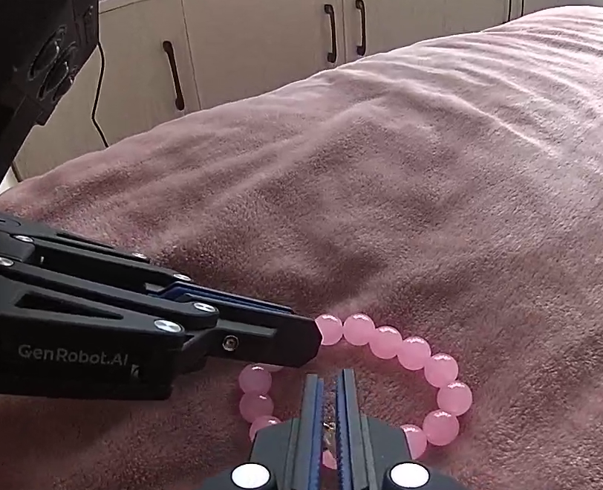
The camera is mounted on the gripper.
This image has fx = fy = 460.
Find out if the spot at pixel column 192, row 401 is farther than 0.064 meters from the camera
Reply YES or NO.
YES
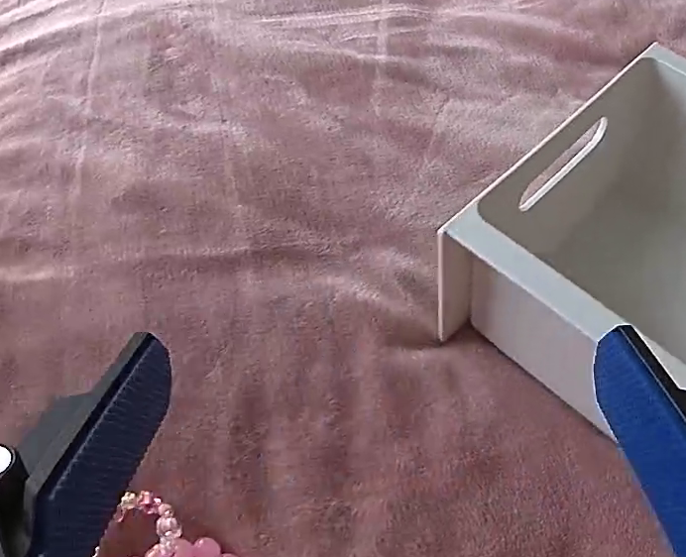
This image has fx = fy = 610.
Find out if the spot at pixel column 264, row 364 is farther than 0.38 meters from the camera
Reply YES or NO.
NO
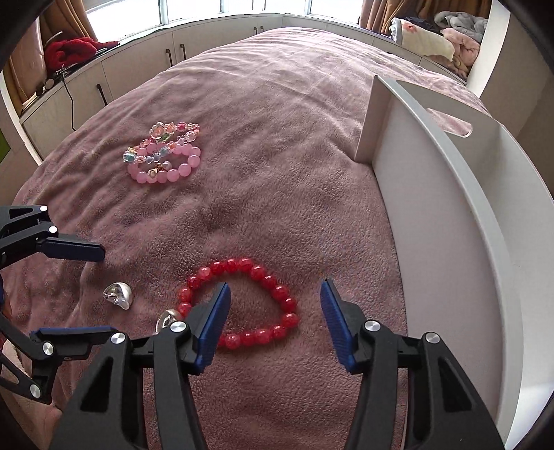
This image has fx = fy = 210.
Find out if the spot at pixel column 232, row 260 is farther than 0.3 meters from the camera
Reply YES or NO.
NO
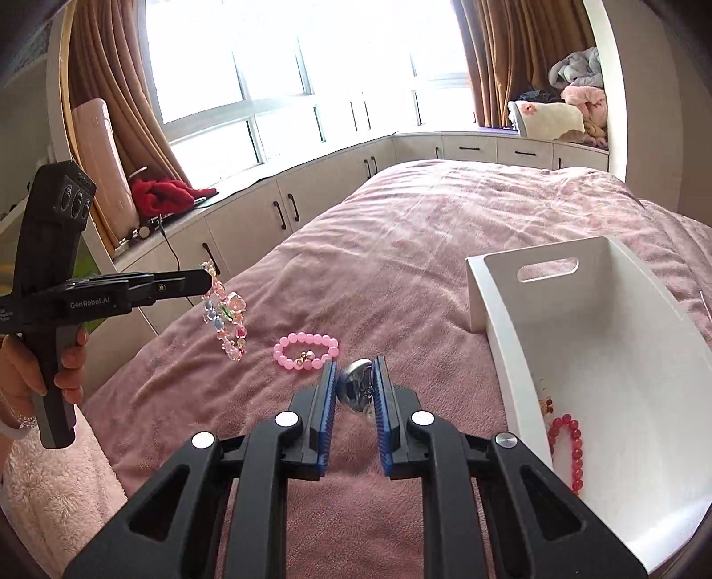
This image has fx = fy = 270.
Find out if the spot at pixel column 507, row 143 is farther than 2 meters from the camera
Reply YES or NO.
NO
